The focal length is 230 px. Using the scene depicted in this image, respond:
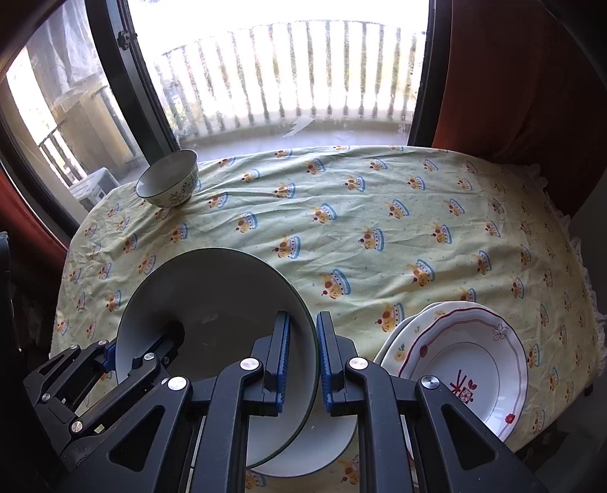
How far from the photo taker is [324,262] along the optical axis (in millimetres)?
298

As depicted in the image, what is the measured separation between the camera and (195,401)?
0.063m

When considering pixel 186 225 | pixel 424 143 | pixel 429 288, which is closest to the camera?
pixel 429 288

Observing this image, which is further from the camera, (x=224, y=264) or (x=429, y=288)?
(x=429, y=288)

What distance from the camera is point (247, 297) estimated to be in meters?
0.138

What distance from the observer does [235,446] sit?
0.044 meters

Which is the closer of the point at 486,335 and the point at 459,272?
the point at 486,335

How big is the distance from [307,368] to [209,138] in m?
0.702

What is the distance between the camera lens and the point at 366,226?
1.058 ft

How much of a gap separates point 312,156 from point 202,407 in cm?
43.3

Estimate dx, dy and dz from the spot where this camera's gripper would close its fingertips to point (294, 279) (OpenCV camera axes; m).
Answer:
(-0.009, -0.012, 0.160)

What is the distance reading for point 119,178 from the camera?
1780 millimetres

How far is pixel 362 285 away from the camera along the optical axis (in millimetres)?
279

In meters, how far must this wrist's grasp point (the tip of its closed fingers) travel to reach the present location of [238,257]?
0.053

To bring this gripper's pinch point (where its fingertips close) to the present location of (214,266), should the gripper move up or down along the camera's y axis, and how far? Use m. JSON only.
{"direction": "up", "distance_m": 0.033}

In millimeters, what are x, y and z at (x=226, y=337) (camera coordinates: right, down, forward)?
(-50, 52, 145)

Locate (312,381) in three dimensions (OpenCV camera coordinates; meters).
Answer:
(0.005, 0.056, 0.098)

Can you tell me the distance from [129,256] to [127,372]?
31.3cm

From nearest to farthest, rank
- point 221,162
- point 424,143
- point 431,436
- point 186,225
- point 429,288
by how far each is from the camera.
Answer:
point 431,436 → point 429,288 → point 186,225 → point 221,162 → point 424,143

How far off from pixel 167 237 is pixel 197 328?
261mm

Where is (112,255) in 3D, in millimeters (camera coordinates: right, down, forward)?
(-357, -9, 334)

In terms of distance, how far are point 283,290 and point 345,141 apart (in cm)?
61.1

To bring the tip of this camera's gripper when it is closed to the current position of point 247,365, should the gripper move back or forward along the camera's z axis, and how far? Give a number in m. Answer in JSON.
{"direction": "back", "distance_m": 0.053}

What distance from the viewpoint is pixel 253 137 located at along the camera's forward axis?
0.607m

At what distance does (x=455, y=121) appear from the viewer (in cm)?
37.3

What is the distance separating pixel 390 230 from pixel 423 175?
6.63 inches

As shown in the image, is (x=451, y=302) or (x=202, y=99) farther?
(x=202, y=99)
